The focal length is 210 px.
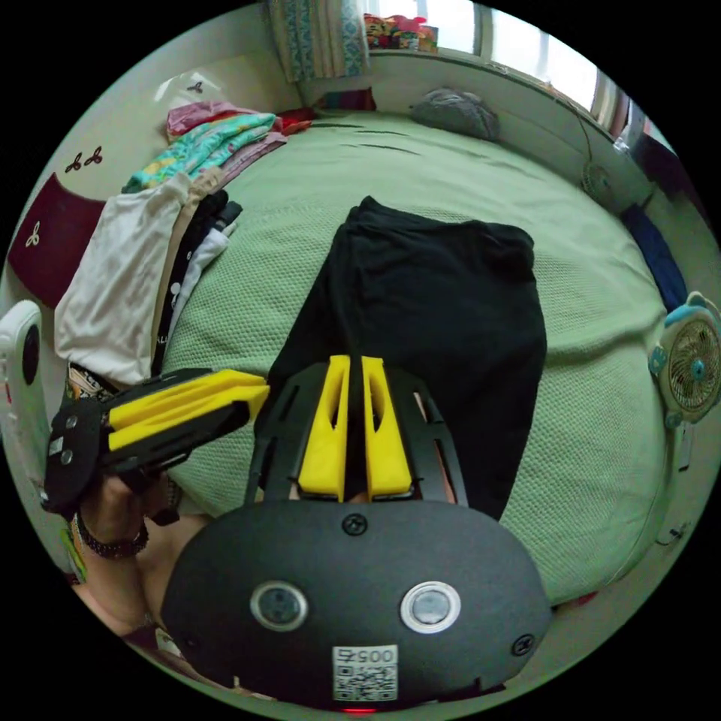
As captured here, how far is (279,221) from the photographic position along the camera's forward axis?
0.299 m

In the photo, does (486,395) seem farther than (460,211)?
No

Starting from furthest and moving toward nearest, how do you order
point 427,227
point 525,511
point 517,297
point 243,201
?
1. point 243,201
2. point 427,227
3. point 517,297
4. point 525,511

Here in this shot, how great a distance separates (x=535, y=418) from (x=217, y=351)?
411mm

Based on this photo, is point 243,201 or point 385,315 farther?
point 243,201

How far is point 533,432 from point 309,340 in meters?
0.280

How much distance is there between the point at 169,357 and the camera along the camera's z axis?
0.840 feet

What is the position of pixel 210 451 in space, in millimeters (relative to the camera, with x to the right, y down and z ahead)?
(-193, 110, 221)

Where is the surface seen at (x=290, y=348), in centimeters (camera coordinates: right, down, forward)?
(-7.7, -2.0, 22.9)

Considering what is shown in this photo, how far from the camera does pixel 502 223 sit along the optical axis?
281 mm

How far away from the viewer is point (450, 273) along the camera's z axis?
24.7cm

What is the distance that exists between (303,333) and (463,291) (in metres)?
0.204

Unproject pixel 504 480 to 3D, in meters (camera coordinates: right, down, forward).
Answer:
(0.157, 0.122, 0.176)

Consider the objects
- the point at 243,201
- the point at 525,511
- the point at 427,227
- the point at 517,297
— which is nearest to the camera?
the point at 525,511

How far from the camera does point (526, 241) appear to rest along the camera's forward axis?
209 millimetres

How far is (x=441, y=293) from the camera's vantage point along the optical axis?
24.0 centimetres

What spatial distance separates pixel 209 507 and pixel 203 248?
389 mm

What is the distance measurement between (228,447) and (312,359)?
0.152 metres

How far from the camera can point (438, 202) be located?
299 mm

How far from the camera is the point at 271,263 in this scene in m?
0.270

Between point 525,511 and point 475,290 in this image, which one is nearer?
point 525,511

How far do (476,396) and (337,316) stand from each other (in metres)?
0.174

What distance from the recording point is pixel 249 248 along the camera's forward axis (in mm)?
282
